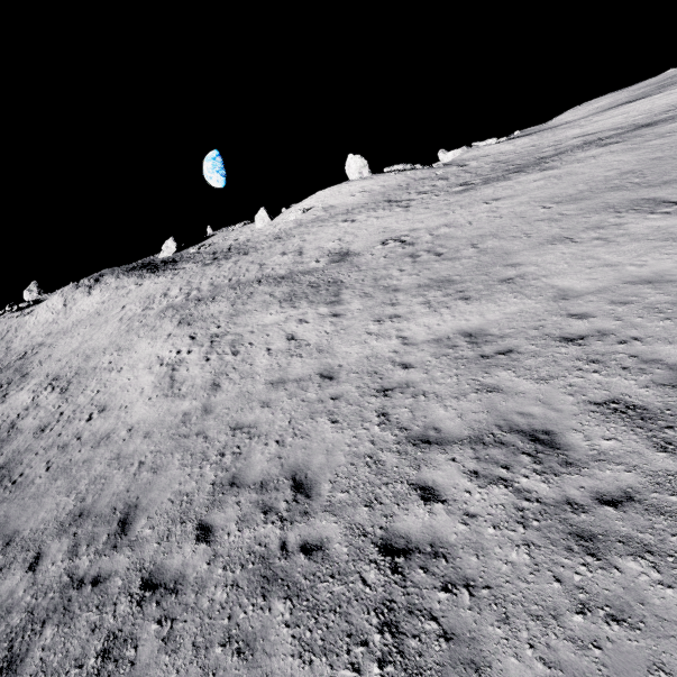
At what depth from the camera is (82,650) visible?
505 cm

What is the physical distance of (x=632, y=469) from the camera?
4.74 m

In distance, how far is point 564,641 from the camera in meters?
3.38

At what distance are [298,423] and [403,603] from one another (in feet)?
16.1

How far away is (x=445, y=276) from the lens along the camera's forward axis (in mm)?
13402

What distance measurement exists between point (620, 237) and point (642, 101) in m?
31.7

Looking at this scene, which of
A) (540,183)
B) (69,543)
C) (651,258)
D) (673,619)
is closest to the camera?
(673,619)

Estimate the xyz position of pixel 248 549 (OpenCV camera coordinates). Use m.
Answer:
(-1.46, 3.44, 5.76)

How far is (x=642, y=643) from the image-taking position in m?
3.19

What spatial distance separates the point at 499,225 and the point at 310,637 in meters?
16.3

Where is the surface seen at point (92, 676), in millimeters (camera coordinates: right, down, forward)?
(-3278, 4506, 4640)

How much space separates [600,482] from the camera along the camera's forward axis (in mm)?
4749

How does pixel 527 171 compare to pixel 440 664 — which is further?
pixel 527 171

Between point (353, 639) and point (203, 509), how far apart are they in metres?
4.16

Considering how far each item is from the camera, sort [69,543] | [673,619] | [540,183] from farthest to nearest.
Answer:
[540,183]
[69,543]
[673,619]

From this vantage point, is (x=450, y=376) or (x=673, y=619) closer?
(x=673, y=619)

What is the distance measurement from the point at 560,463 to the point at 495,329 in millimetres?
4610

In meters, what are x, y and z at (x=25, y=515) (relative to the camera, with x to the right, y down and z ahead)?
(-8.19, 4.64, 9.16)

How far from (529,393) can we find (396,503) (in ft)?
10.7

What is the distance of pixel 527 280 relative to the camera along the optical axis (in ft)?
35.8

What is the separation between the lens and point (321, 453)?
24.1ft

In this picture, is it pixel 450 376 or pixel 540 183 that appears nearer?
pixel 450 376

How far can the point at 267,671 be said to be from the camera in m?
3.99
